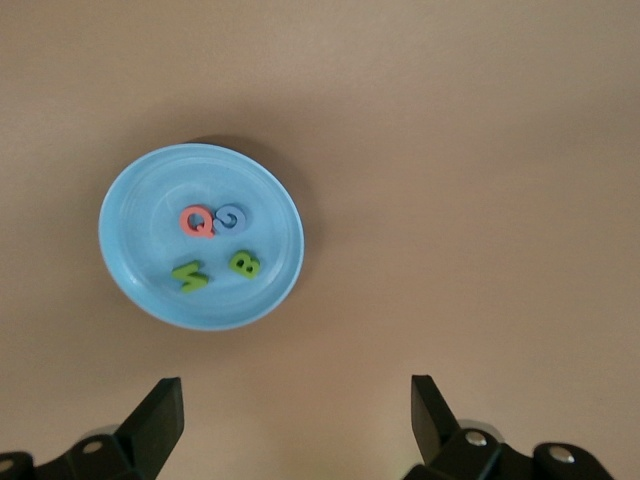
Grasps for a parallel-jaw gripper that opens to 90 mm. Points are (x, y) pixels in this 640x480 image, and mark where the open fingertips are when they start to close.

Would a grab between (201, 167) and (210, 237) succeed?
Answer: No

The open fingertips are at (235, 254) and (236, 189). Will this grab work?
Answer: No

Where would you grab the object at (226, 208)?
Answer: [[204, 185], [212, 252]]

